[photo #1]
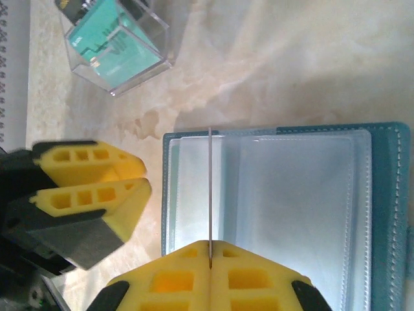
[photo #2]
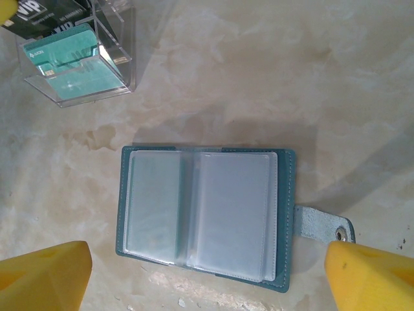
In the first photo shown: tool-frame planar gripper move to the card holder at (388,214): right by 7.2cm / up by 0.8cm
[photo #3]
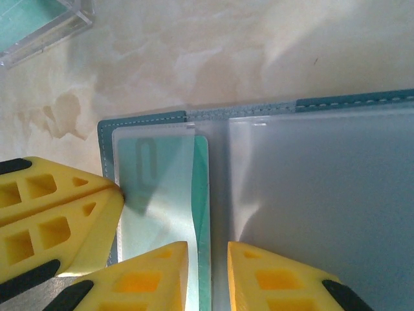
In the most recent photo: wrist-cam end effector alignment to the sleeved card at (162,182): left by 2.1cm / up by 1.3cm
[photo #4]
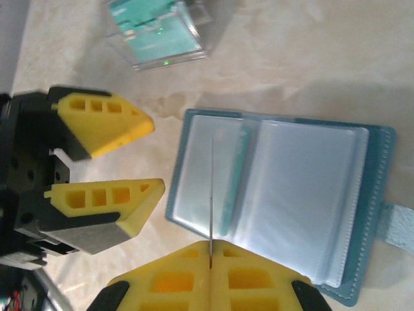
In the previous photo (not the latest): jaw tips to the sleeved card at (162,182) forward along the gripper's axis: 3.0cm
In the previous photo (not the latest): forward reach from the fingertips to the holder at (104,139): 5.8cm
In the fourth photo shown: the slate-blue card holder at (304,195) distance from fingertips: 9.2cm
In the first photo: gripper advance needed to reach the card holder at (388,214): 1.2cm
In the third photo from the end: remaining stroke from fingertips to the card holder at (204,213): 9.8cm
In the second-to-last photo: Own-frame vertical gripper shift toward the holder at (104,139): up
